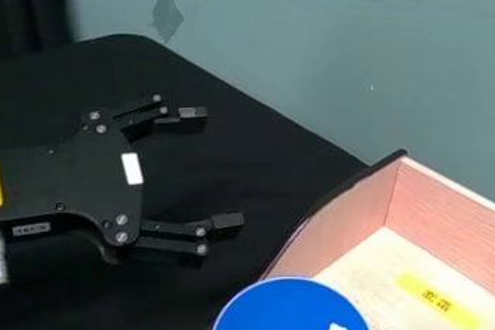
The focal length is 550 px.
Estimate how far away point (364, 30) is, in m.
0.513
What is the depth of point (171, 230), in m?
0.293
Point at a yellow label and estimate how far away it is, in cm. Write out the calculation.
Position in the image: (434, 298)
Endpoints: (398, 275), (477, 326)
Size in pixels = √((477 - 398)² + (326 - 275)²) = 94 px
Physical size ≈ 5.0 cm
Depth = focal length · physical size / size in pixels = 550 · 5.0 / 94 = 29.3 cm
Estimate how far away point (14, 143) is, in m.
0.557
